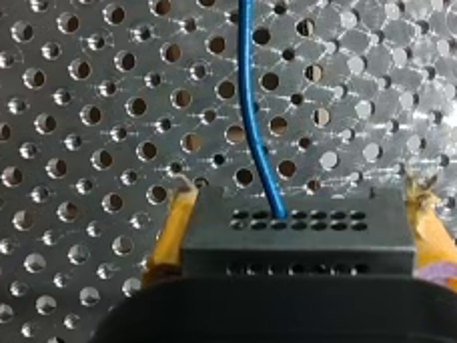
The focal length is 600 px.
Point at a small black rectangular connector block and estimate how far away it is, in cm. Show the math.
Pixel: (341, 235)
Opposite edges: (187, 232), (409, 232)
Span in pixels = 409 - 187 = 222 px
True span ≈ 4.1 cm
Depth = focal length × true span / span in pixels = 600 × 4.1 / 222 = 11.1 cm
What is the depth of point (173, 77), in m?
0.279
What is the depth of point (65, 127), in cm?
28.1
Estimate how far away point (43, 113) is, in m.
0.280
